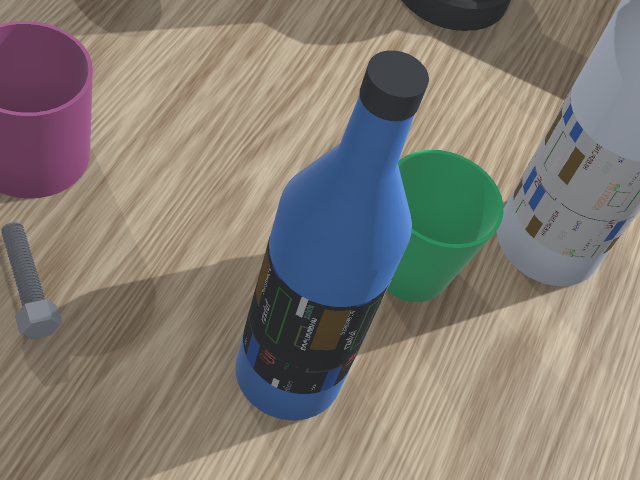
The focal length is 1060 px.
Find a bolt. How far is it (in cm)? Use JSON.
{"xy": [31, 294], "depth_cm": 71.6}
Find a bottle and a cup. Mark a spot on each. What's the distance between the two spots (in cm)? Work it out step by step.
Bottle: pixel (332, 251), depth ≈ 56.6 cm
Cup: pixel (444, 216), depth ≈ 80.1 cm
Offset across the image ≈ 9.0 cm
Depth offset = 80.1 − 56.6 = 23.5 cm
Distance = √(offset across the image² + depth offset²) = √(9.0² + 23.5²) = 25.2 cm
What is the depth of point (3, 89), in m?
0.80
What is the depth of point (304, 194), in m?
0.57
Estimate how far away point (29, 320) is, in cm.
69.8
